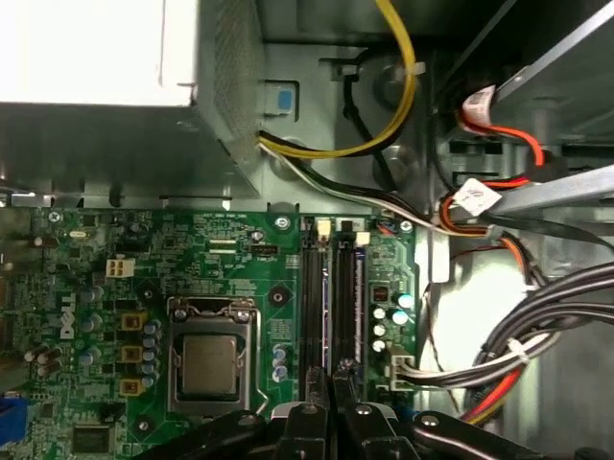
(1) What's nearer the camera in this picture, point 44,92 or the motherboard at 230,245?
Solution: Point 44,92.
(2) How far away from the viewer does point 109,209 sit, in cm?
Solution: 22.2 cm.
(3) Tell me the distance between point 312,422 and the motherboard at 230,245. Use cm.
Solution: 13.9 cm.
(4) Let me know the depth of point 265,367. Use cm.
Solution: 21.9 cm.
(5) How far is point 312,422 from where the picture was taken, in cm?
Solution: 9.9 cm.
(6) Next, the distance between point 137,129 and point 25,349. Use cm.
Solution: 19.0 cm.
